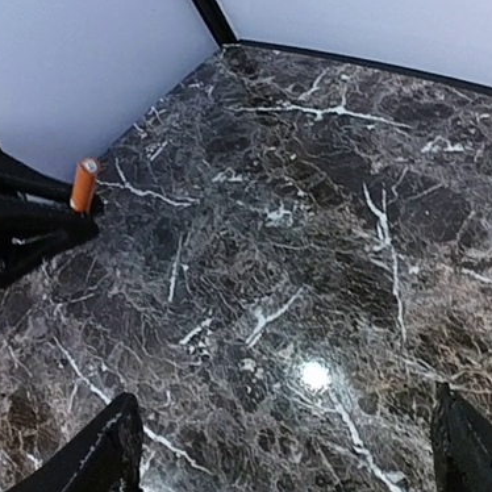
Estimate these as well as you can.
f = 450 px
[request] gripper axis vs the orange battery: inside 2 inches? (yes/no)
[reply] no
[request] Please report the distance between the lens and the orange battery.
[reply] 7.7 inches
